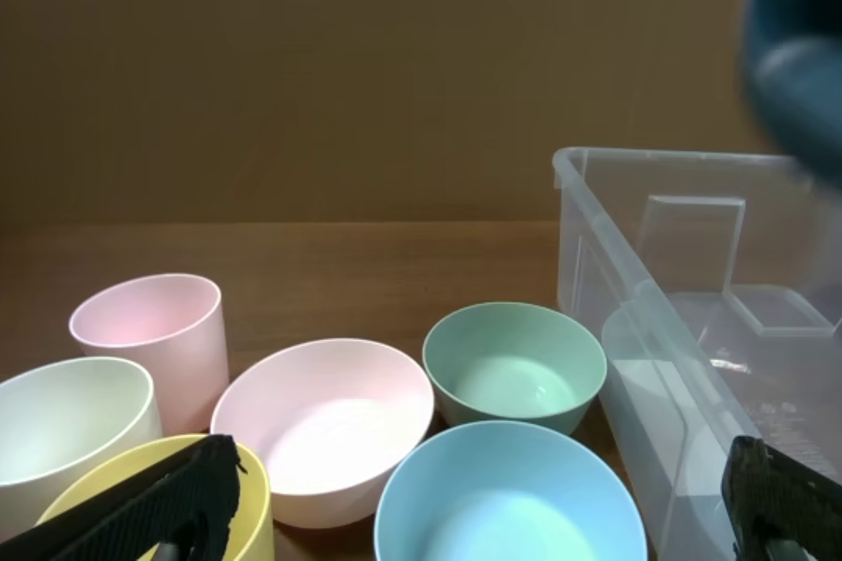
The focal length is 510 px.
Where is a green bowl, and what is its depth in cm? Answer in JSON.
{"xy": [516, 366], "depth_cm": 38.2}
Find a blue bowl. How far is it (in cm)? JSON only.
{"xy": [502, 493], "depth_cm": 27.8}
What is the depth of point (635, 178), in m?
0.449
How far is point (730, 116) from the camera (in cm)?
60.1
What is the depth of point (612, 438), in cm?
33.0
